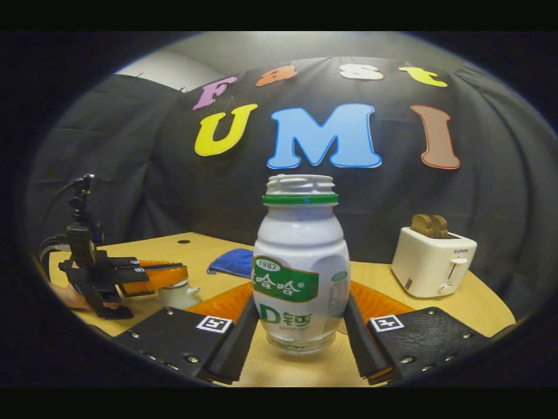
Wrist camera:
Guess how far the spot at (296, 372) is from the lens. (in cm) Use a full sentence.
In camera coordinates, the spot at (296, 372) has a depth of 14.0 cm.
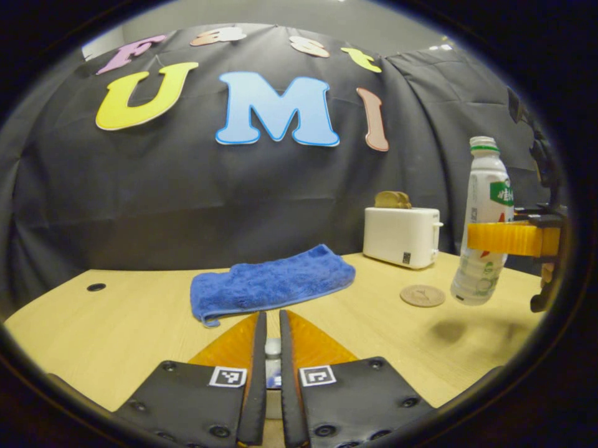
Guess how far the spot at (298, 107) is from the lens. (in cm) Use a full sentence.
In camera coordinates, the spot at (298, 107) has a depth of 52.4 cm.
